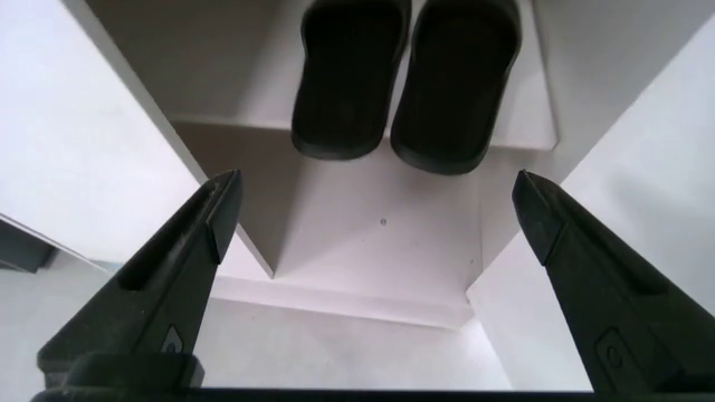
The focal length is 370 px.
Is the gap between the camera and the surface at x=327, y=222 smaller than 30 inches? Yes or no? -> yes
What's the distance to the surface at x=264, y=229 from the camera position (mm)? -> It's 490 millimetres away.
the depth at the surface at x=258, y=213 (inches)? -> Its depth is about 19.8 inches.
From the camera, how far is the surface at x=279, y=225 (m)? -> Close to 0.492 metres.
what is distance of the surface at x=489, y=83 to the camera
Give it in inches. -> I'd estimate 10.0 inches.
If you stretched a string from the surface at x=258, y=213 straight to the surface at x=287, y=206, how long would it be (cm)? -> About 4.2 centimetres, straight-line.
